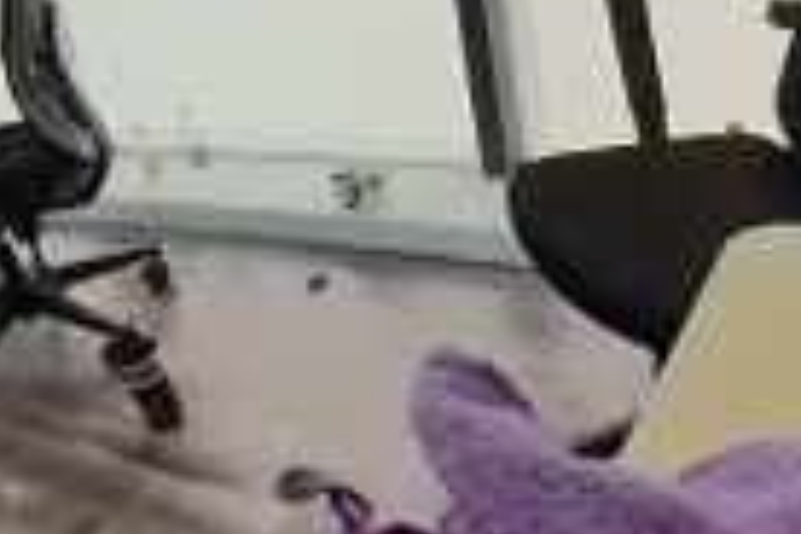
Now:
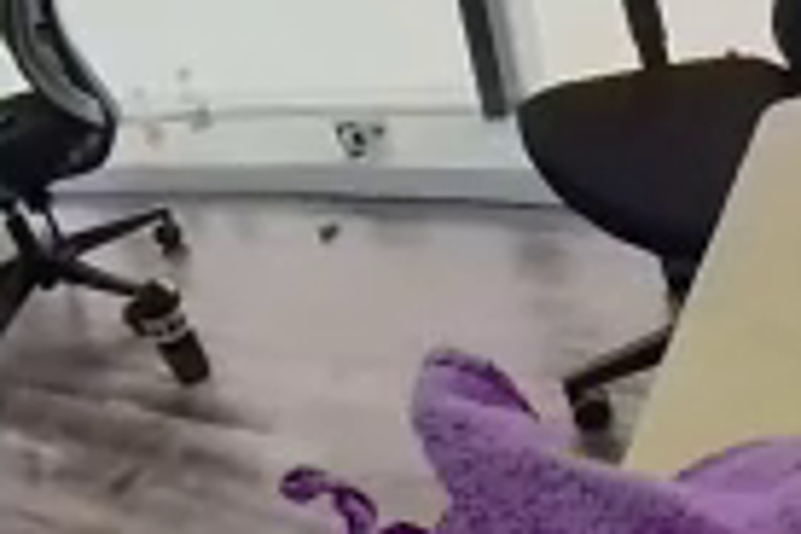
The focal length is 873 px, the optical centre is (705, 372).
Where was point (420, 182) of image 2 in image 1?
[414, 238]
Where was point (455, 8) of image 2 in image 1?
[461, 65]
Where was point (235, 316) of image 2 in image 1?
[214, 362]
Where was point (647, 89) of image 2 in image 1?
[642, 164]
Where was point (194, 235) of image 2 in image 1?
[182, 275]
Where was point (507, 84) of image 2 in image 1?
[507, 146]
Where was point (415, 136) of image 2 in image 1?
[412, 190]
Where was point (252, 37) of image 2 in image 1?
[256, 80]
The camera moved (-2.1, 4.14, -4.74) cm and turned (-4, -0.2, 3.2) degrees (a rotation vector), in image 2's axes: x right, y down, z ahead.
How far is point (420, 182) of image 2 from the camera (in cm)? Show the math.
Same point in image 1: (414, 238)
Lens distortion: too large to triangulate
Depth ≈ 203.2 cm
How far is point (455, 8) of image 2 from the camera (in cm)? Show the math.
Same point in image 1: (461, 65)
Lens distortion: too large to triangulate
Depth ≈ 201.8 cm
